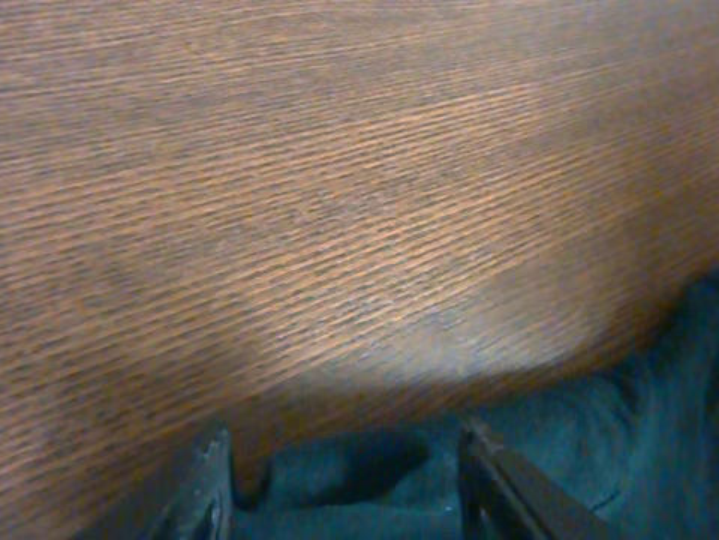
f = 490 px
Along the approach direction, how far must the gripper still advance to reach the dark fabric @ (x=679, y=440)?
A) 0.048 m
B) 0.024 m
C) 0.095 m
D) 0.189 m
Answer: A
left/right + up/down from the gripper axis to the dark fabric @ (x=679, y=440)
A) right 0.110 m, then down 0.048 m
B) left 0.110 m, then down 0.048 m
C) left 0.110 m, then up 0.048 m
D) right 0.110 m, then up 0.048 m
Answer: A
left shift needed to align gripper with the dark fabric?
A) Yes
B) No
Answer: B
